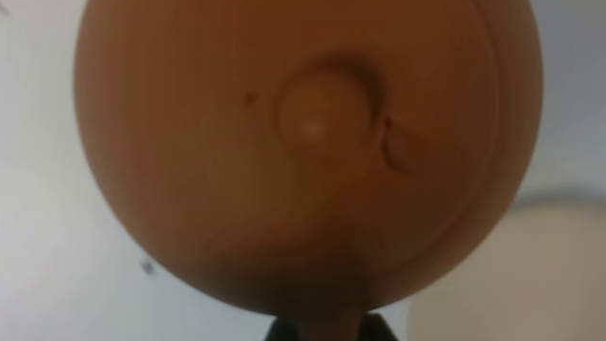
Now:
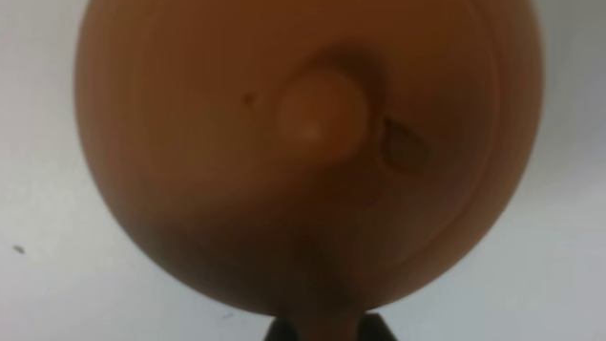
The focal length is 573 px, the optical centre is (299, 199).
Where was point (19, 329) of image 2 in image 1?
out of view
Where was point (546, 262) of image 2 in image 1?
out of view
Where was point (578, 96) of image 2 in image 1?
out of view
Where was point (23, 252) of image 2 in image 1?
out of view
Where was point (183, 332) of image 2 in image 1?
out of view
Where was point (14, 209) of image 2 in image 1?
out of view
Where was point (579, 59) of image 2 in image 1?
out of view
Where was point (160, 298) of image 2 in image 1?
out of view
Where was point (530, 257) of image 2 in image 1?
out of view
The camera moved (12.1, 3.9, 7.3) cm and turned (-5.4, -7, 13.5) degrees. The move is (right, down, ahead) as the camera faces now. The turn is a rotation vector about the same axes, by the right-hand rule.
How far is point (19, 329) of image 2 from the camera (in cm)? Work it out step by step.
In image 1: out of view, so can't triangulate
Estimated depth ~ 17.6 cm
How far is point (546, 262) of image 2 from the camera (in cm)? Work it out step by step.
In image 1: out of view, so can't triangulate
Estimated depth ~ 17.1 cm
